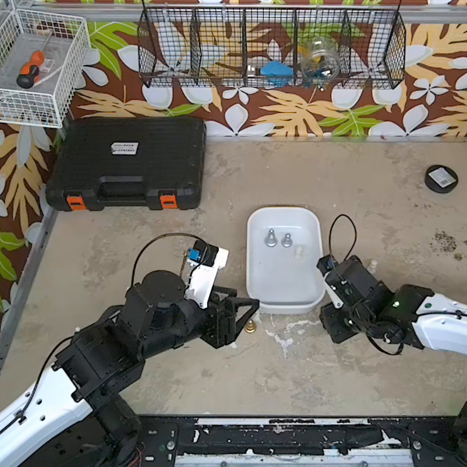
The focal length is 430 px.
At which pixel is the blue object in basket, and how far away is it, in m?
(276, 72), 0.978 m
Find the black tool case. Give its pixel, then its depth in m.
(96, 163), 1.107 m
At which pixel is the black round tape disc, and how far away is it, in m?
(440, 178), 1.125 m
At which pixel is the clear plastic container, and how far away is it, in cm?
(320, 60), 100.2 cm
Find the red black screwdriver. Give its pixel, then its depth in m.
(29, 72), 0.810 m
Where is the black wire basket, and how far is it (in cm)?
(221, 38), 97.9 cm
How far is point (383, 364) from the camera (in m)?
0.851
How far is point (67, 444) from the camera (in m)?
0.598
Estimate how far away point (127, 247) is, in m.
1.024
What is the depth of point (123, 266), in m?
0.989
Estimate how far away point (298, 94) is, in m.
1.157
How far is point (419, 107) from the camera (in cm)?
118.7
